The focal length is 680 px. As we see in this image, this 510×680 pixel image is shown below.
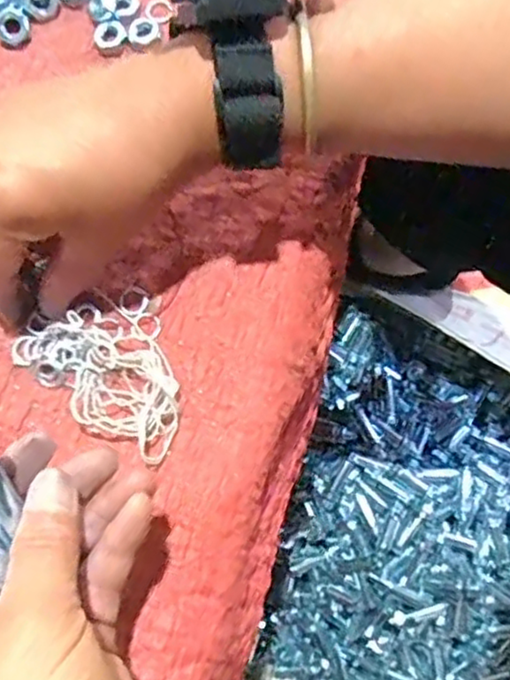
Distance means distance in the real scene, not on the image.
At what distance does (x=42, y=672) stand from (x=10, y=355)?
0.554 ft

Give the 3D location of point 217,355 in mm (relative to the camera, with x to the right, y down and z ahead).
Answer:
(-17, 7, 326)

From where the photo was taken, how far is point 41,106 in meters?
0.27

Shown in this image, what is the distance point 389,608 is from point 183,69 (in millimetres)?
537

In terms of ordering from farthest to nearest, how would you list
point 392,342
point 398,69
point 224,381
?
point 392,342 > point 224,381 > point 398,69

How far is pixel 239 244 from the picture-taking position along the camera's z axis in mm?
338

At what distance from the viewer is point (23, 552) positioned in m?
0.23

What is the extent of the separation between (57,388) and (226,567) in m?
0.11

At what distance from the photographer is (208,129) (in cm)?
26.5

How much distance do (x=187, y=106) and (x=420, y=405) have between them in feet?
1.64

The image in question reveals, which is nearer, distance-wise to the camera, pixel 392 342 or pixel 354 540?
pixel 354 540

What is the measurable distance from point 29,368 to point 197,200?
11.5 cm

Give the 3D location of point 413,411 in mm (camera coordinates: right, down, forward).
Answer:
(162, 73, 690)

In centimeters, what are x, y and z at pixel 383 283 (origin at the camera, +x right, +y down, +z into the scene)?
(14.2, -6.3, 75.3)

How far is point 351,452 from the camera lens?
0.66 metres

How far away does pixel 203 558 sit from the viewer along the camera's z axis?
0.30 meters

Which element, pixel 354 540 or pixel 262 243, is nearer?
pixel 262 243

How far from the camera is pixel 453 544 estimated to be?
2.065 ft

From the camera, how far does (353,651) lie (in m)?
0.67

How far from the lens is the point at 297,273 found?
33.5 cm

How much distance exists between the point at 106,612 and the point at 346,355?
20.48 inches

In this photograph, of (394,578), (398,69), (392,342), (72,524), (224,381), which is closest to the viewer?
(72,524)
